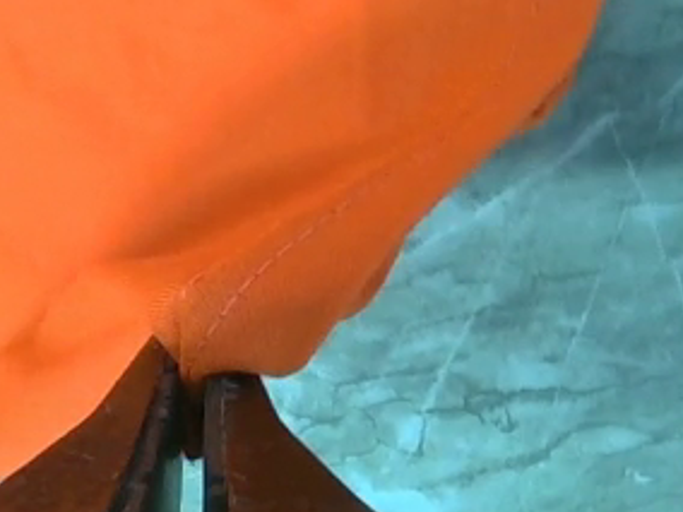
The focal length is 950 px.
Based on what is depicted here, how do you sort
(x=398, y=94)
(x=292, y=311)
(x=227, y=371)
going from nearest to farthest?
(x=227, y=371) → (x=292, y=311) → (x=398, y=94)

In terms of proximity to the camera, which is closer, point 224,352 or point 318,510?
point 318,510

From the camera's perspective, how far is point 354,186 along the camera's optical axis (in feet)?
0.62

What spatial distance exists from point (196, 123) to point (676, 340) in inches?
4.21

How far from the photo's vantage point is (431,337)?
20.4cm

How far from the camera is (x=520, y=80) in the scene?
0.567ft

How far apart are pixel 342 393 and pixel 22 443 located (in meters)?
0.08

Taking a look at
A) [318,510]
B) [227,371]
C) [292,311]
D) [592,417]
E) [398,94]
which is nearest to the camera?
[318,510]

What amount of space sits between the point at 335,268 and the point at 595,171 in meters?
0.05

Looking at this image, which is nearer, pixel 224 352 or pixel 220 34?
pixel 224 352

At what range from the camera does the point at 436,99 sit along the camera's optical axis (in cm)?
17.9

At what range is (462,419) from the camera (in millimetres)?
214

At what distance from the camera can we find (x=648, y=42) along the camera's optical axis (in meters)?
0.17

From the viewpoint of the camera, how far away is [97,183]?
0.19 m

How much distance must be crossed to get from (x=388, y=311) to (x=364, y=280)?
2.4 cm

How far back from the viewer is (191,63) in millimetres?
175

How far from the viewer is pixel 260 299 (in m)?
0.15

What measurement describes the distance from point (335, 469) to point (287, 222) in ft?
0.21

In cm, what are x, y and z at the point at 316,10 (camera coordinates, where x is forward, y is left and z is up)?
(17.0, 0.5, 4.4)

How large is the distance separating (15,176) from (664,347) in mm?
138

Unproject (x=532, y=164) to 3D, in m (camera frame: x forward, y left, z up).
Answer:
(0.183, -0.035, 0.017)

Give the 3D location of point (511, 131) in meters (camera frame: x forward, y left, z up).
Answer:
(0.179, -0.031, 0.023)

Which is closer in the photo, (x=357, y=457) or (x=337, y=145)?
(x=337, y=145)
